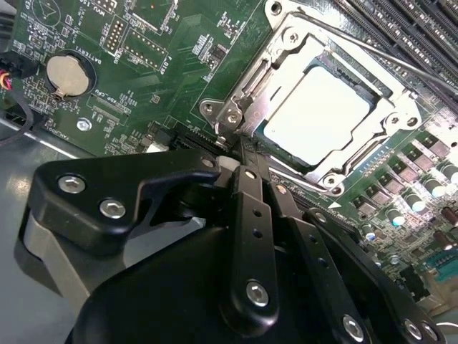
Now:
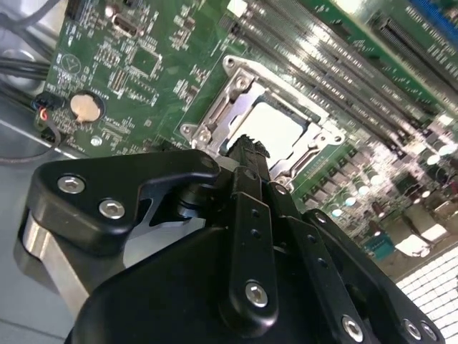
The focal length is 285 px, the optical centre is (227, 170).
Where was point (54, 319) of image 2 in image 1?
out of view
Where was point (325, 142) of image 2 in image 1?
[397, 127]
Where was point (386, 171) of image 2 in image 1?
out of view
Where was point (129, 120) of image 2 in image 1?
[130, 95]
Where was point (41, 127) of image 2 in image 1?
[8, 105]
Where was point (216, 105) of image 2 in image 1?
[252, 72]
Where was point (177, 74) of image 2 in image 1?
[198, 27]
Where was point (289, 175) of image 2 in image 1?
[342, 171]
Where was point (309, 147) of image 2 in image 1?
[374, 134]
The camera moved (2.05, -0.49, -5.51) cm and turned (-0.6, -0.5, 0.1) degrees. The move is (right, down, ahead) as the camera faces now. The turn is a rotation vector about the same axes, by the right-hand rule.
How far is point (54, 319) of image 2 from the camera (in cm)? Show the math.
In image 1: out of view, so can't triangulate
Estimated depth ≈ 13.4 cm
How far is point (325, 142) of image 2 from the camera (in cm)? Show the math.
In image 1: (397, 127)
Lens distortion: small
Corrected for the turn = (397, 127) rotated by (0.6, 0.5, -0.1) degrees = (401, 123)
Disparity in x = 401 - 325 = 76 px
Pixels from centre = 401 - 227 = 174 px
Depth = (focal length × move right - pixels from centre × move ahead) / disparity = (285 × 2.05 - 174 × (-5.51)) / 76 = (584.25 - (-958.74)) / 76 = 1542.99 / 76 = 20.3 cm
